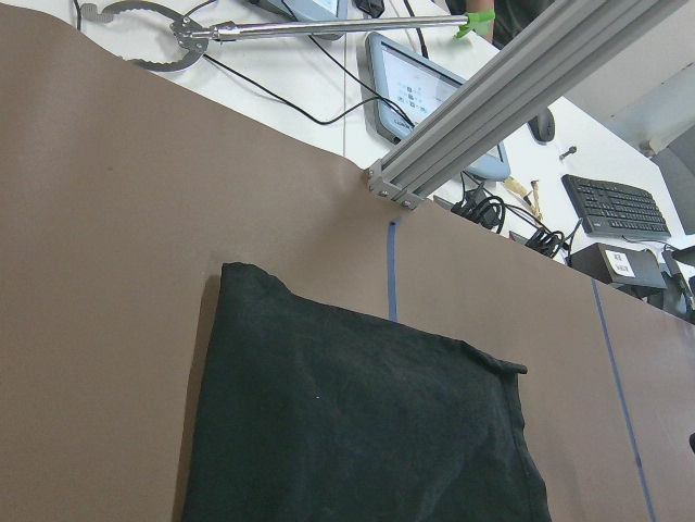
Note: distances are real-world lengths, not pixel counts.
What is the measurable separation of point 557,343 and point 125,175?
1.766 feet

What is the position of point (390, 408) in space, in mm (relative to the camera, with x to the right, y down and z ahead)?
(37, 126, 440)

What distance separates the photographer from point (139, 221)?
15.26 inches

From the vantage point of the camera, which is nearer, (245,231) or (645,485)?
(245,231)

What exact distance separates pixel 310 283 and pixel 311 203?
0.086 meters

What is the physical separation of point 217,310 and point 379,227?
21.8 cm

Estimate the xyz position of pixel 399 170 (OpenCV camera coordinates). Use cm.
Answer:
(5.3, -9.7, 52.2)

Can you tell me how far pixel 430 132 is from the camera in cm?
48.1

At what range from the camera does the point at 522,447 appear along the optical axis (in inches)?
20.34

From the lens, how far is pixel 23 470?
283mm

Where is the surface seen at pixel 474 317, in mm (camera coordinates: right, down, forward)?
(143, 60, 574)

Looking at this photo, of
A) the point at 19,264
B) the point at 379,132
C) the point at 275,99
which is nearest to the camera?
the point at 19,264

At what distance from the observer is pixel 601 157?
4.277 ft

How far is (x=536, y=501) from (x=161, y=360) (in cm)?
38.0

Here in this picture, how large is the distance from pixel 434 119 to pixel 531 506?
383 millimetres

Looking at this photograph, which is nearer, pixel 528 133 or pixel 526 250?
pixel 526 250

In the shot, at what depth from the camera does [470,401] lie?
49.7 centimetres

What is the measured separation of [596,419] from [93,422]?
1.872ft

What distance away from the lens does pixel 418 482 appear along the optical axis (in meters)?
0.425

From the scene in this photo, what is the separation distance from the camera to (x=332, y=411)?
0.402 metres

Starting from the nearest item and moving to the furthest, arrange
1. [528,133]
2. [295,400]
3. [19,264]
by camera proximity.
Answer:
[19,264] → [295,400] → [528,133]

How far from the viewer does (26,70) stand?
1.261 feet

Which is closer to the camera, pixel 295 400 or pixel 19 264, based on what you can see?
pixel 19 264
